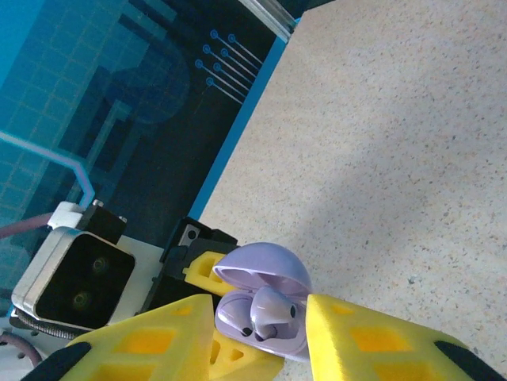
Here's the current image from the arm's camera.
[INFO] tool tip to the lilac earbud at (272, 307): 2 cm
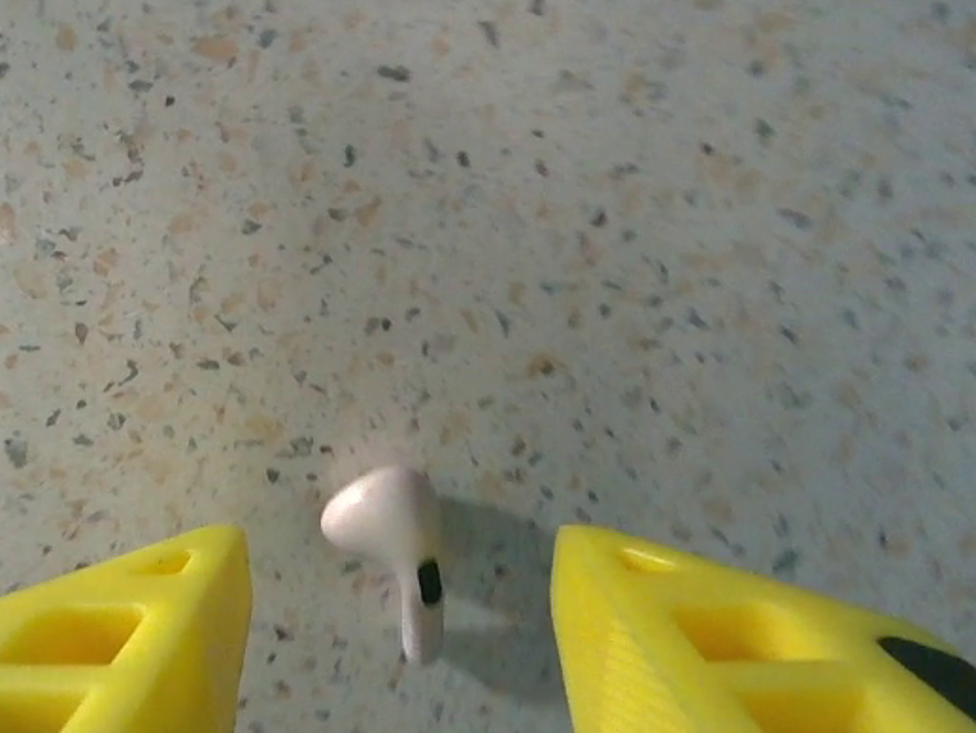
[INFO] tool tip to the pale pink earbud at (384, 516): 1 cm
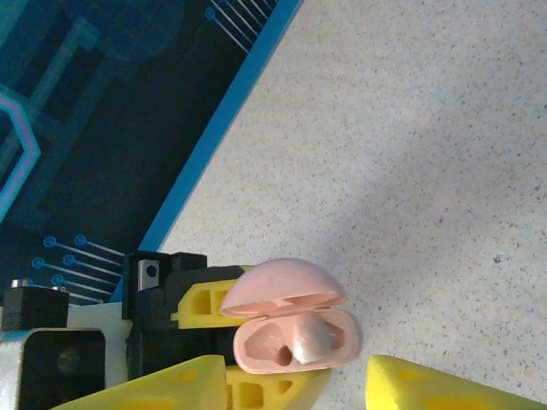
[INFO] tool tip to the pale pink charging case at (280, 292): 4 cm
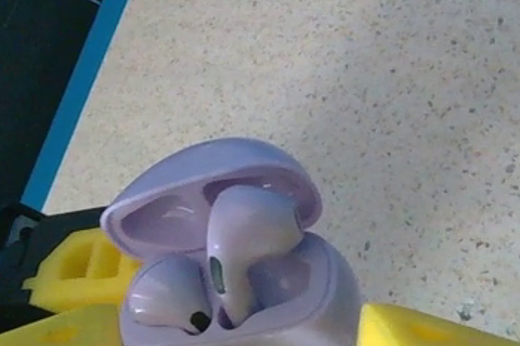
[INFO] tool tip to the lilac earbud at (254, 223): 2 cm
